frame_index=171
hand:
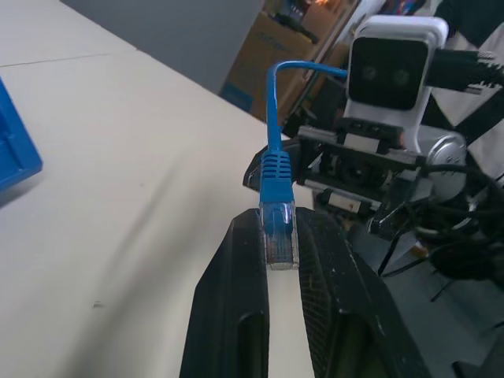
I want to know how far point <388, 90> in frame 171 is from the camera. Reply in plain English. I'd say 174 mm.
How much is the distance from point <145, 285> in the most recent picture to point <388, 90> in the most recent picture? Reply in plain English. Around 195 mm, point to point.
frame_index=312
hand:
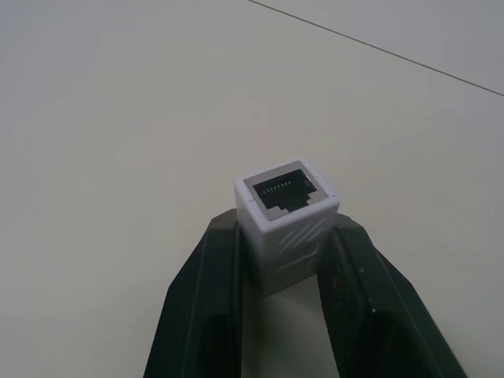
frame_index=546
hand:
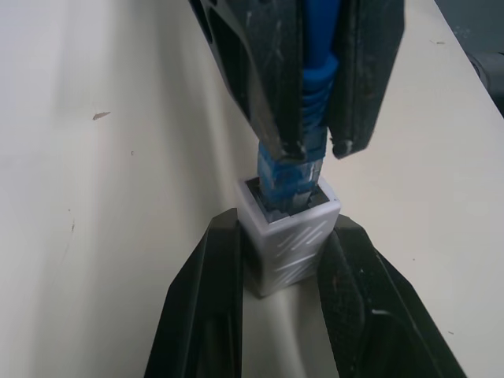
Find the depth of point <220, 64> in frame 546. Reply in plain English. Point <220, 64> in frame 546 sits about 55 mm away.
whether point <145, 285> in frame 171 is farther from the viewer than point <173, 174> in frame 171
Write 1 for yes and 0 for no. 0
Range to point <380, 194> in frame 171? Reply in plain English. It's roughly 179 mm from the lens.
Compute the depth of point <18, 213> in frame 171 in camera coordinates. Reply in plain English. It's 201 mm away.
